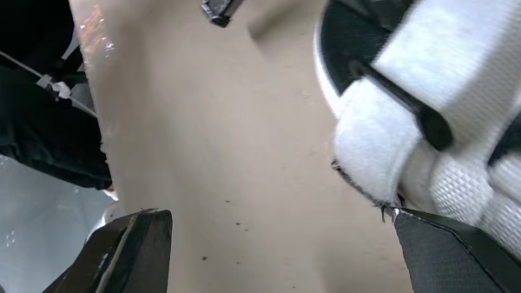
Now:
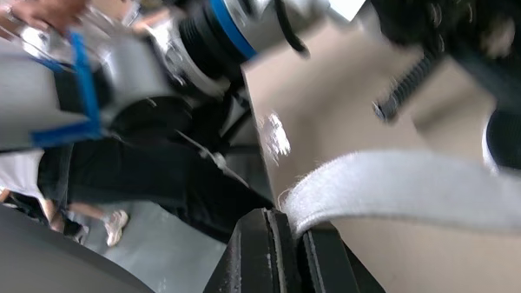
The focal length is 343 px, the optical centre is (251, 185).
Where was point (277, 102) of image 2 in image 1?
[101, 0]
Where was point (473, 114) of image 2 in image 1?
[308, 18]
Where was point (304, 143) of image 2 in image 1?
[132, 54]
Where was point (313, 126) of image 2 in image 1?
[143, 33]
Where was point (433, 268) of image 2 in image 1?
[264, 190]
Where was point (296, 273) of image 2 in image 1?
on the gripper
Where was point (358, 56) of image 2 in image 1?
out of view
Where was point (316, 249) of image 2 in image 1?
on the gripper
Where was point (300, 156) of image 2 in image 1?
[127, 70]
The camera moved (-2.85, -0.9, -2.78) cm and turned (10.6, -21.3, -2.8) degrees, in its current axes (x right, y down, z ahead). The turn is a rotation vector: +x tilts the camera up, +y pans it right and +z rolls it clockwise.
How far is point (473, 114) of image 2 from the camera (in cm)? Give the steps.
Match in image 1: (308, 18)
Lens distortion: small
Corrected for the turn = (308, 18) rotated by (-10.6, 21.3, 2.8) degrees = (453, 80)
Disparity in y = 80 - 114 = -34 px
Pixels from centre = 80 - 185 = -105 px
Depth = (focal length * move down - pixels from centre * move ahead) / disparity = (343 * (-0.9) - (-105) * (-2.78)) / (-34) = (-308.7 - 291.9) / (-34) = -600.6 / (-34) = 17.7 cm
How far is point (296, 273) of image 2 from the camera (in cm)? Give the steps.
Match in image 1: it moves with the camera, so can't triangulate
Depth: about 6.5 cm
